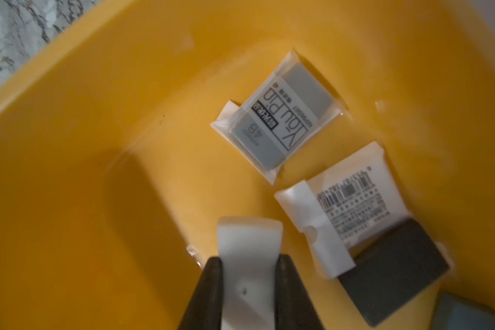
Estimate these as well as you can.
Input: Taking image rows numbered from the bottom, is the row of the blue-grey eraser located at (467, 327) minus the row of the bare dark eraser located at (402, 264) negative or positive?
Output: Negative
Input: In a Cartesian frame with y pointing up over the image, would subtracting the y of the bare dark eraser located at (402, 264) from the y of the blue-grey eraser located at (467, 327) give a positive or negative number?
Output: Negative
